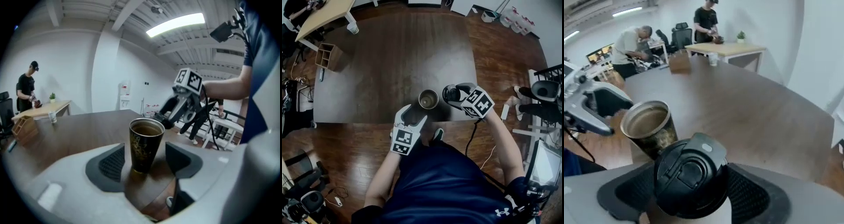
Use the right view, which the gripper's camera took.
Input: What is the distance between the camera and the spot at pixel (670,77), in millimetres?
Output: 642 millimetres from the camera.
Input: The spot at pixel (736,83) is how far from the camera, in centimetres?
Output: 53.7 centimetres.
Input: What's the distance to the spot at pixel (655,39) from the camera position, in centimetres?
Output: About 298.9 centimetres from the camera.
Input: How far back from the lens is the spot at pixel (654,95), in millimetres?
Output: Around 505 millimetres.
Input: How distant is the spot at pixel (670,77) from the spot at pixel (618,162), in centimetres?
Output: I get 131.5 centimetres.
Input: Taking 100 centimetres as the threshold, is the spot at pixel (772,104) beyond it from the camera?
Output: No.
